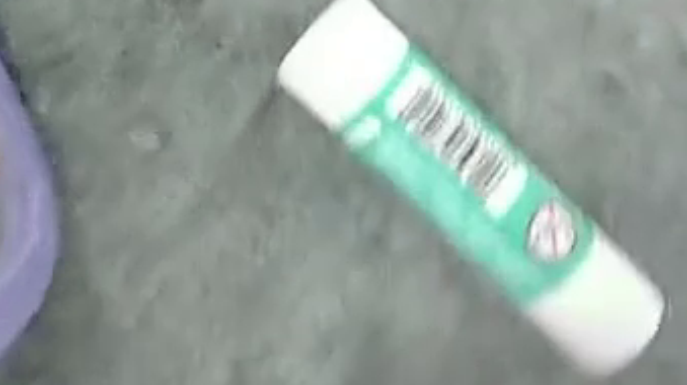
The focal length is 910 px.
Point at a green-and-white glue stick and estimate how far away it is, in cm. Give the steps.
Pixel: (471, 179)
Endpoints: (310, 26), (639, 353)
Apparent span = √((639 - 310)² + (353 - 26)²) = 464 px
True span ≈ 8.4 cm
Distance from the camera = focal length × true span / apparent span = 910 × 8.4 / 464 = 16.5 cm
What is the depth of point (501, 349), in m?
0.18
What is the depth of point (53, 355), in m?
0.16
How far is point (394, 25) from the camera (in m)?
0.17
